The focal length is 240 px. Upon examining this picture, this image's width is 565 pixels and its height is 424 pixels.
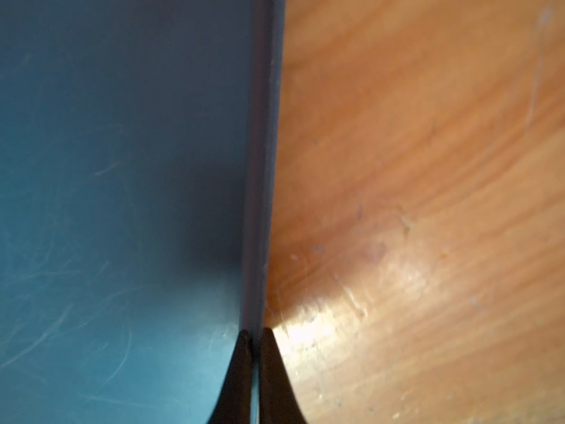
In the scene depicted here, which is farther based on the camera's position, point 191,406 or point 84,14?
point 191,406

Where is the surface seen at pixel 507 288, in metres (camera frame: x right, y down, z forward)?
(0.085, 0.027, 0.102)

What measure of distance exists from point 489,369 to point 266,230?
0.11 meters

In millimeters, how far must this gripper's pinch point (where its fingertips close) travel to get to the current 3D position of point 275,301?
16

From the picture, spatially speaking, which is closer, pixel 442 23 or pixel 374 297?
pixel 442 23

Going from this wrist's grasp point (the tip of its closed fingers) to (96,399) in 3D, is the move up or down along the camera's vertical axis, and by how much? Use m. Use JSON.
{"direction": "down", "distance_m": 0.030}

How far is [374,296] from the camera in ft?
0.33

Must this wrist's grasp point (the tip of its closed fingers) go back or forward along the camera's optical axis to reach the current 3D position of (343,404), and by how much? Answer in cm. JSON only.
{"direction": "forward", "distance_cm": 1.8}

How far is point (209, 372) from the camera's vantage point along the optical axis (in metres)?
0.10

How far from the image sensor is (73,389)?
9.7 cm

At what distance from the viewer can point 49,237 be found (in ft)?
0.27

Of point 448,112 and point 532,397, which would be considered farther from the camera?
point 532,397

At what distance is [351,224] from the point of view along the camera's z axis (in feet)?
0.31

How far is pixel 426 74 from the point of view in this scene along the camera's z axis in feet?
0.28

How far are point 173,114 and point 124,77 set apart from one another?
20 millimetres

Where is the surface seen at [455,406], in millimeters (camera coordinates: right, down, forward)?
(74, 78, 114)

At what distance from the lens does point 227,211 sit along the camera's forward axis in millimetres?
91

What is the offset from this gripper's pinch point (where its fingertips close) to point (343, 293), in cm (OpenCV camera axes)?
(3.4, -1.8, 0.5)

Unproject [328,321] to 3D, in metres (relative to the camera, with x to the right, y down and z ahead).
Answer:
(0.019, 0.043, 0.103)

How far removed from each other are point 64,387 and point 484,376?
0.18 meters

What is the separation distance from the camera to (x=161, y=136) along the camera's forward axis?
0.08 meters

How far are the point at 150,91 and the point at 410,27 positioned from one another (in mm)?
90

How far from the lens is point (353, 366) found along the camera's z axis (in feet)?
0.36

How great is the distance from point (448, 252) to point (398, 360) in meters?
0.05

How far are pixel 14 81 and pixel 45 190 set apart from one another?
3.6 cm
